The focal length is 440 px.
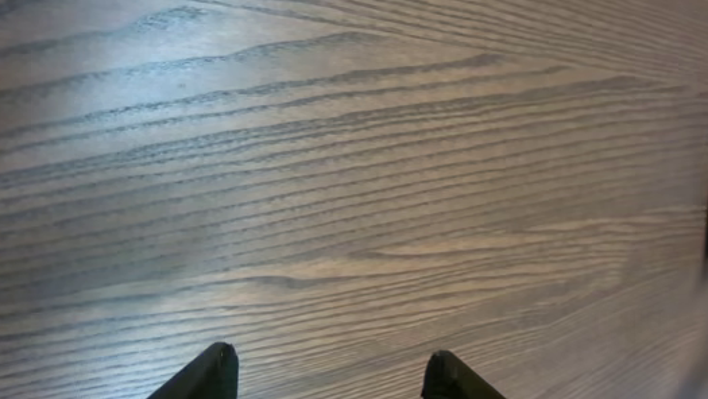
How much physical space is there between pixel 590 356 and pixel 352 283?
1.046 ft

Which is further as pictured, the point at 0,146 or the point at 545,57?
the point at 545,57

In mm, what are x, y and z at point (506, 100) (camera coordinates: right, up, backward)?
(100, 65, -296)

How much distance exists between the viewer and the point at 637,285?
1.520 ft

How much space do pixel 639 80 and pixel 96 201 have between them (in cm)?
41.5

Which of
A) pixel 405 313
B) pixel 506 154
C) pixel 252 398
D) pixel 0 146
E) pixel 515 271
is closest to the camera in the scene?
pixel 0 146

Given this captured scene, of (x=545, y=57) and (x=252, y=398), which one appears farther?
(x=545, y=57)

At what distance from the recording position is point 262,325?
0.754 feet

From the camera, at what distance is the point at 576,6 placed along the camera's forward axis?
0.314 m

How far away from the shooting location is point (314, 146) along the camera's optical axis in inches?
8.86

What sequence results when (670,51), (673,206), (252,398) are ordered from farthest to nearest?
(673,206) → (670,51) → (252,398)

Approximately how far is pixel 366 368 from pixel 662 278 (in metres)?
0.399

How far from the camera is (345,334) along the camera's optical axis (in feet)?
0.864

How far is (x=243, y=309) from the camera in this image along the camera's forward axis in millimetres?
222

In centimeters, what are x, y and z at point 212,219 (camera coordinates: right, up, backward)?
(-6.7, -0.9, -20.3)

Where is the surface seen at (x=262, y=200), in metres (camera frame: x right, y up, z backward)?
(-0.045, 0.000, -0.215)

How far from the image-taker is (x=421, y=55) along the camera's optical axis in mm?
250

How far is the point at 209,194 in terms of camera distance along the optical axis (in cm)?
20.0

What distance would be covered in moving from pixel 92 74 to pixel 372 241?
16.4 cm

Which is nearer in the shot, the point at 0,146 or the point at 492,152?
the point at 0,146

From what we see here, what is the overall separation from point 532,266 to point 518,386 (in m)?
0.114

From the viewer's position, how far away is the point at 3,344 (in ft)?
0.546

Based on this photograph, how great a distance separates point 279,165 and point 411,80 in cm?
9.2
